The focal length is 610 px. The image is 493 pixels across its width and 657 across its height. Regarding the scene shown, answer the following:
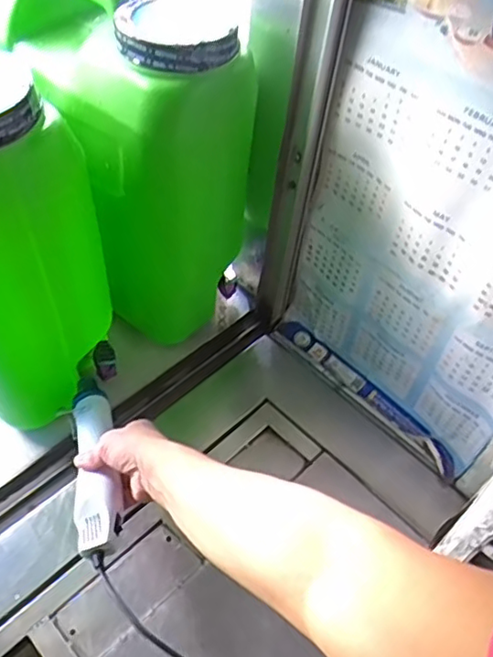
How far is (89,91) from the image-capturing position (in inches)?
23.52

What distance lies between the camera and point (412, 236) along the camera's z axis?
647 millimetres

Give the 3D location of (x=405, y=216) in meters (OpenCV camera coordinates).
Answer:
(0.169, -0.119, 0.644)

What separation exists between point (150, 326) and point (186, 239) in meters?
0.161

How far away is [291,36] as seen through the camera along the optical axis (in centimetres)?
61.6

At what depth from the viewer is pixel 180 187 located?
2.170ft

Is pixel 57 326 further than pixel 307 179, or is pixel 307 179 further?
pixel 307 179

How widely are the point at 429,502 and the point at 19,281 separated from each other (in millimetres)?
557

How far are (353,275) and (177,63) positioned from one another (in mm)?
330

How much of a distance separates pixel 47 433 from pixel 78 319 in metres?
0.195

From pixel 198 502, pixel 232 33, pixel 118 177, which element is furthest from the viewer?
pixel 118 177

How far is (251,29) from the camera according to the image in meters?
0.655

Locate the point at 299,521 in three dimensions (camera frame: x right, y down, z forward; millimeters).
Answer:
(35, 128, 403)

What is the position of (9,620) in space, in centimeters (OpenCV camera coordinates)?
(-25.0, 30.9, 63.9)

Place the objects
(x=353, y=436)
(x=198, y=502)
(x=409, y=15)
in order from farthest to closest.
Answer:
(x=353, y=436), (x=409, y=15), (x=198, y=502)

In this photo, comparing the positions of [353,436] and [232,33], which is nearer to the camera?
[232,33]

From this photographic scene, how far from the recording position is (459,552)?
1.766 ft

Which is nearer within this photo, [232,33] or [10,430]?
[232,33]

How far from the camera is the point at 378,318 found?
30.26 inches

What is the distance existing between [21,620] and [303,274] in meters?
0.540

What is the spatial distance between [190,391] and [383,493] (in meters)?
0.290

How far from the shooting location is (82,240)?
601mm

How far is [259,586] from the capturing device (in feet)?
1.335
